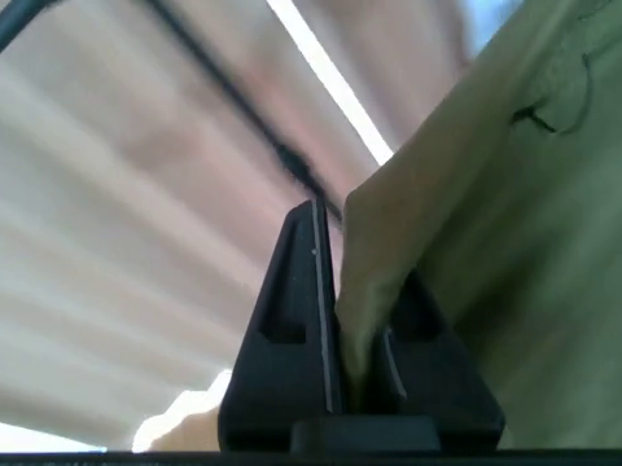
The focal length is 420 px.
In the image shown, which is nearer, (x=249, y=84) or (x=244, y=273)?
(x=249, y=84)

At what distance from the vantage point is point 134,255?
0.85 metres

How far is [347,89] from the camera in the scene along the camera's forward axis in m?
0.69

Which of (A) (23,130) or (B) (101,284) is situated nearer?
(A) (23,130)

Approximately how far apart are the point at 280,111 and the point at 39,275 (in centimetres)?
57.7

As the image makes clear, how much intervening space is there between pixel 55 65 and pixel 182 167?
0.24 meters

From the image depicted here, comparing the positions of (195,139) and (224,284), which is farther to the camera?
(224,284)

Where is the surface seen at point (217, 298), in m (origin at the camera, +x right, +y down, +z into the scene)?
(-0.227, 0.157, 1.007)

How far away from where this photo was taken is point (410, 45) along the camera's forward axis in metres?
0.67

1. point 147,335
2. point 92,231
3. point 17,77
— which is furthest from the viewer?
point 147,335

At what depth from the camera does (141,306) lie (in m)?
0.95

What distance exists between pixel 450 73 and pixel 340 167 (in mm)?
252

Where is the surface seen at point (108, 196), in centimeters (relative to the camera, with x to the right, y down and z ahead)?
(-35.9, -6.6, 73.2)

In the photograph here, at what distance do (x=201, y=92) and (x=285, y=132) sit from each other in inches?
6.28

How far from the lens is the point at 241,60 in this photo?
24.71 inches

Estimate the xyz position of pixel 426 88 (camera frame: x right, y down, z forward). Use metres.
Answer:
(0.203, -0.254, 0.735)

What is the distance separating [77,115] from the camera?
624 mm

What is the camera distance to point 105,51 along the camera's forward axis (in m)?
0.57

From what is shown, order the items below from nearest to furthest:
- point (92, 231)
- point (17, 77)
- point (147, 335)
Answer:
1. point (17, 77)
2. point (92, 231)
3. point (147, 335)

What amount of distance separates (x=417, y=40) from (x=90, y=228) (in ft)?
2.18

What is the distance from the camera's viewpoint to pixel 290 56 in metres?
0.63

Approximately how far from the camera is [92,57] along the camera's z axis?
0.57 metres

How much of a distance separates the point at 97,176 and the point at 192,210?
0.18m
